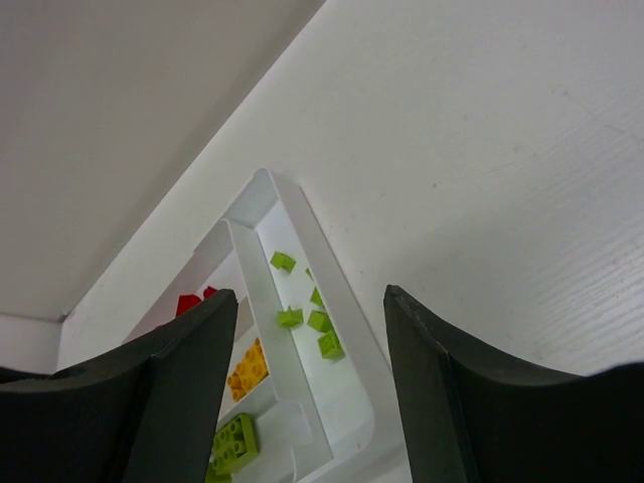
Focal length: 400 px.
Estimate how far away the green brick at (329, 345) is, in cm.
29.2
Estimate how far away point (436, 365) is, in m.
0.081
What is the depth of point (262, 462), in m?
0.328
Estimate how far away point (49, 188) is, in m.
0.607
